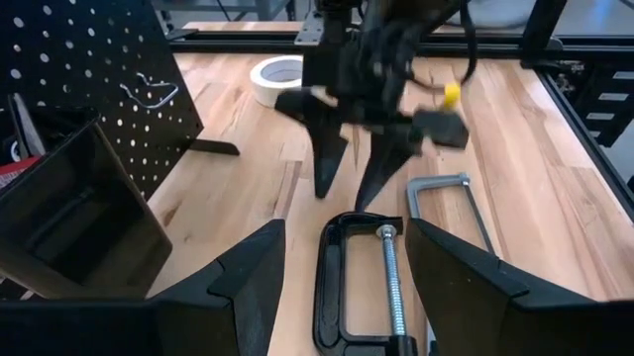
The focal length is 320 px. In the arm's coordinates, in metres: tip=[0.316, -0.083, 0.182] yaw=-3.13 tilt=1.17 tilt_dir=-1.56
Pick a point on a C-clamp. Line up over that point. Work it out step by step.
C-clamp: pixel (392, 282)
Where the gripper would land: below the picture
Offset right in the picture ≈ 0.050 m
Offset up in the picture ≈ 0.078 m
Picture right, in the arm's axes = (cos(yaw), sin(yaw)) = (cos(-3.13), sin(-3.13)) = (-1.000, -0.012)
Picture up, in the arm's axes = (-sin(yaw), cos(yaw)) = (0.012, -1.000)
Move = offset right · picture right + offset up · picture up = 0.050 · (-1.000, -0.012) + 0.078 · (0.012, -1.000) = (-0.049, -0.079) m
New position = tip + move = (0.316, -0.083) + (-0.049, -0.079) = (0.267, -0.162) m
Length of the move = √((-0.049)² + (-0.079)²) = 0.093 m
Lined up before the move (within 0.02 m)? 0.093 ≥ 0.02, so no
